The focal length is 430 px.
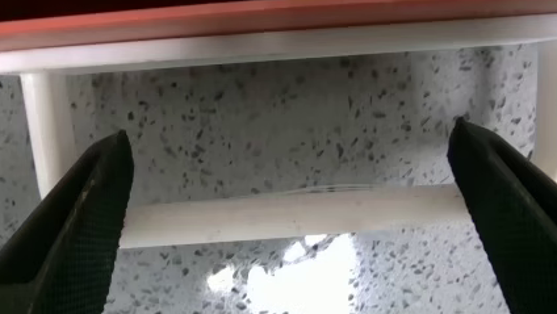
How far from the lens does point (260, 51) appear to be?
0.334 ft

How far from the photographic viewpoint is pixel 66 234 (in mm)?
77

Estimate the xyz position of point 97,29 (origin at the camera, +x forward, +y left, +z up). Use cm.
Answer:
(7.9, 3.4, 2.4)

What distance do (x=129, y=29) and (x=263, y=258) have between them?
0.337ft

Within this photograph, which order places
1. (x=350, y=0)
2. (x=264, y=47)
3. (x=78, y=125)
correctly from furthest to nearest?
(x=78, y=125), (x=264, y=47), (x=350, y=0)

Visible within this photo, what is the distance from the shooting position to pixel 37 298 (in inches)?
2.56

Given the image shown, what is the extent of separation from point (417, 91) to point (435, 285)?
0.075 meters

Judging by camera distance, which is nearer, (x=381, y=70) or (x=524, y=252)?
(x=524, y=252)

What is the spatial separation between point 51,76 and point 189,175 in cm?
5.6

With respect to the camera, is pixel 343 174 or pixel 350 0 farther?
pixel 343 174

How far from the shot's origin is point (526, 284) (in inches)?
3.47

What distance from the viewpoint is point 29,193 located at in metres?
0.151

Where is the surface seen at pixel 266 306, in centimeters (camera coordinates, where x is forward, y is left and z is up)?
(16.3, 0.5, -5.8)

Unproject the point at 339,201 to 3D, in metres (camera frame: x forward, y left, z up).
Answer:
(0.124, -0.018, -0.013)

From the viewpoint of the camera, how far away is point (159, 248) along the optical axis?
0.516ft

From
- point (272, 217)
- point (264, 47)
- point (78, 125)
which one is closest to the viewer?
point (264, 47)

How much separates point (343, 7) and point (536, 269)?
0.205 feet

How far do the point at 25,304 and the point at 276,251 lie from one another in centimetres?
10.5

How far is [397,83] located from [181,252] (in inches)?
3.96

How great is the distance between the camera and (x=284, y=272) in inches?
6.37

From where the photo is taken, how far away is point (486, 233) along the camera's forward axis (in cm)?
10.3

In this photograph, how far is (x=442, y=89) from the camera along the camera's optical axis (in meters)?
0.156

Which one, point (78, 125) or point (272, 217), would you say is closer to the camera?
point (272, 217)
